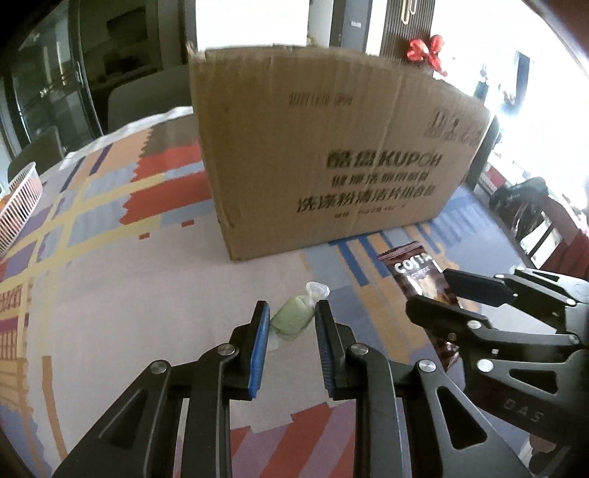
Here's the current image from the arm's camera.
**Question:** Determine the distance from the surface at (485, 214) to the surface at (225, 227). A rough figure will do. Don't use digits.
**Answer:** Thirty-six centimetres

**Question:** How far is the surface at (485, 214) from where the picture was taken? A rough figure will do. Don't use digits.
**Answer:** Twenty-five centimetres

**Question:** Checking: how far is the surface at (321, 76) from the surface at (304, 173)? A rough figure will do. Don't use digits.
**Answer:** Six centimetres

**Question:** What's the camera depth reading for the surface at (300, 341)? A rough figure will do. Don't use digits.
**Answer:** Fifteen centimetres

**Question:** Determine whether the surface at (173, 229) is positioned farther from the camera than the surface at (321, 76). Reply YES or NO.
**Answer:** YES

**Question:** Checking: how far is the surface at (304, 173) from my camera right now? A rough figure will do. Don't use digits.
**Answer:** Thirteen centimetres

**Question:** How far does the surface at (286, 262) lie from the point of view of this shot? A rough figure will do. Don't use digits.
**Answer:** Nineteen centimetres

